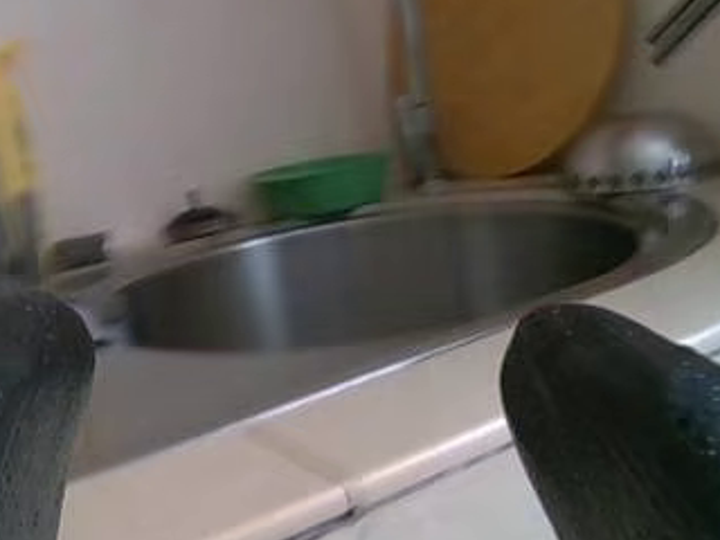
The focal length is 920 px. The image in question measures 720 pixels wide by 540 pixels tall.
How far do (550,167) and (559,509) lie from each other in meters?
0.790

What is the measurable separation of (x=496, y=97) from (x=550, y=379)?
82.2 cm

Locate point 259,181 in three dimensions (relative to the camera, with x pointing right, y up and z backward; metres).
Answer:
(-0.095, 0.084, -0.860)

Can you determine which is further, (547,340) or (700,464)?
(547,340)

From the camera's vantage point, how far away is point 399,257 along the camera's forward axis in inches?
31.93

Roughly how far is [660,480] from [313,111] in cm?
90.0

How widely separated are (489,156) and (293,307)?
0.814 feet

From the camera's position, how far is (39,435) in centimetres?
7.9

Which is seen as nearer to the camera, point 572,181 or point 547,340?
point 547,340

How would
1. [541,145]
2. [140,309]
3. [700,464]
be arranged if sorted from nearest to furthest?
[700,464], [140,309], [541,145]

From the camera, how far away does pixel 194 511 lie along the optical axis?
0.931ft

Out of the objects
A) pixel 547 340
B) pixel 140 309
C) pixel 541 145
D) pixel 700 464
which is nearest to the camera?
pixel 700 464

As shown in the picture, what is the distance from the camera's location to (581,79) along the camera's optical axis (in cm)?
83.8

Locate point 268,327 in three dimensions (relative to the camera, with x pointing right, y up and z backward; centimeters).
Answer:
(-7.9, -4.9, -79.0)

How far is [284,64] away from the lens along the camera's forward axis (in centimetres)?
93.0

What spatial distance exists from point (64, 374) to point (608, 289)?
0.416 meters

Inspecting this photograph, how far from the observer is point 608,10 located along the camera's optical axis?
82.5 centimetres

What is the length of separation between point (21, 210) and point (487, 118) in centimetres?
44.8

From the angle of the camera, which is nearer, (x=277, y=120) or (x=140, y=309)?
(x=140, y=309)

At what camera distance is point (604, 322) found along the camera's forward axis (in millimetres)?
95

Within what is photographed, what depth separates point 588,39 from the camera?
0.836 meters

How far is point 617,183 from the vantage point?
0.737 metres

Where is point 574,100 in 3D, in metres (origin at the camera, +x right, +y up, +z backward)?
(0.189, 0.152, -0.841)
